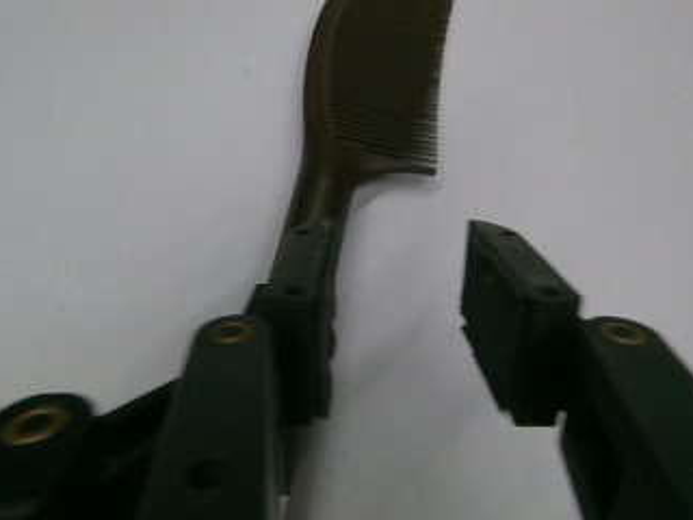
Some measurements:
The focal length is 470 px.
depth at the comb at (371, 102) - 16.9 centimetres
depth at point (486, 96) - 17.7 centimetres
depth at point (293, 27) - 18.7 centimetres
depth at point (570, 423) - 7.6 centimetres
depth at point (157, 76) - 17.4 centimetres
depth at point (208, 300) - 14.2 centimetres
